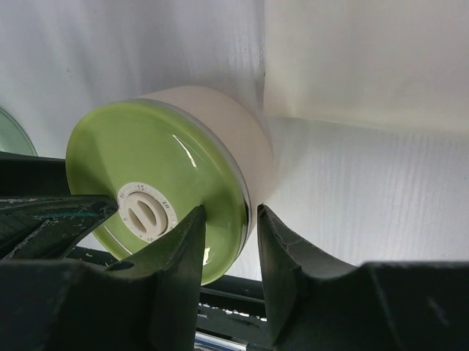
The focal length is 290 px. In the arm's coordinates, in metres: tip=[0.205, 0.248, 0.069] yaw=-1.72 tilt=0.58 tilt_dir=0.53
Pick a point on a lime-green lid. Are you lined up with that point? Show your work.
Lime-green lid: pixel (133, 142)
Where the gripper would land: (230, 208)
Error right in the image ≈ -0.051 m
Error up in the image ≈ 0.033 m
Image right, in the arm's axes = (cos(yaw), sin(yaw)) = (cos(-1.72), sin(-1.72)) = (-0.149, -0.989)
Image up, in the arm's axes = (-sin(yaw), cos(yaw)) = (0.989, -0.149)
Move = error right × image right + error up × image up = -0.051 × (-0.149, -0.989) + 0.033 × (0.989, -0.149) = (0.040, 0.046) m
Goal = tip + move = (0.205, 0.248) + (0.040, 0.046) = (0.245, 0.294) m
Distance to move = √(0.040² + 0.046²) = 0.061 m
Lined up (within 0.02 m)? 0.061 ≥ 0.02, so no
